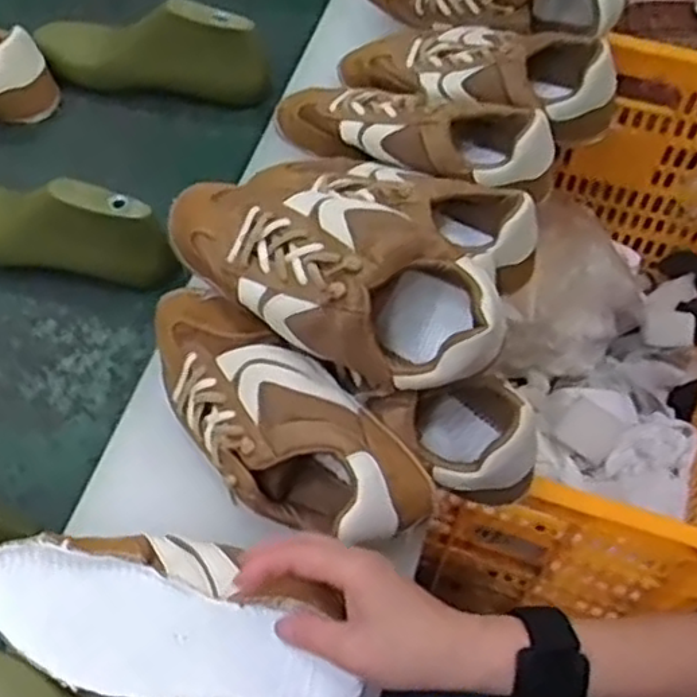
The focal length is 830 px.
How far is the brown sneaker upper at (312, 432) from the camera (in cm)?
57.5
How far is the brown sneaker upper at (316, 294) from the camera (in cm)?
55.8
